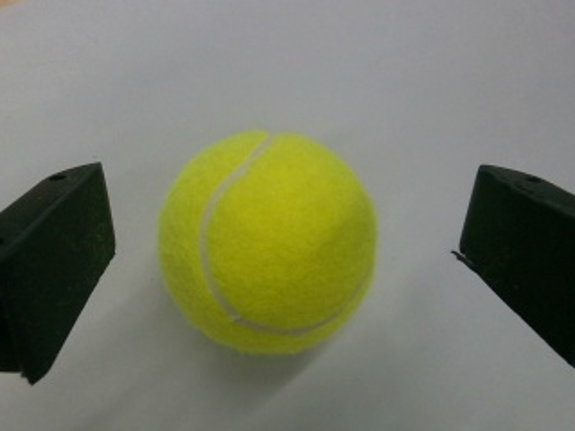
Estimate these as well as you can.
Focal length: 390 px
How far is the tennis ball located at x=268, y=219 from where the picture was taken? [cm] Digits only. -> 9.2
how wide the tennis ball located at x=268, y=219 is? [cm] Digits only. -> 5.8
